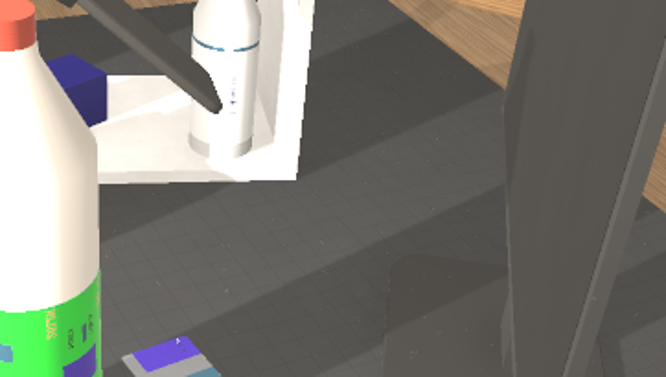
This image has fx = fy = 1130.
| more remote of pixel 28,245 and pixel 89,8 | pixel 89,8 |
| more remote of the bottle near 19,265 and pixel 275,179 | pixel 275,179 |
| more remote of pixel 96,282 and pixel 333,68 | pixel 333,68 |
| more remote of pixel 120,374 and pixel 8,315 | pixel 120,374 |
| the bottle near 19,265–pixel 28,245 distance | 14 millimeters |
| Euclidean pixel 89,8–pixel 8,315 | 218 millimeters |
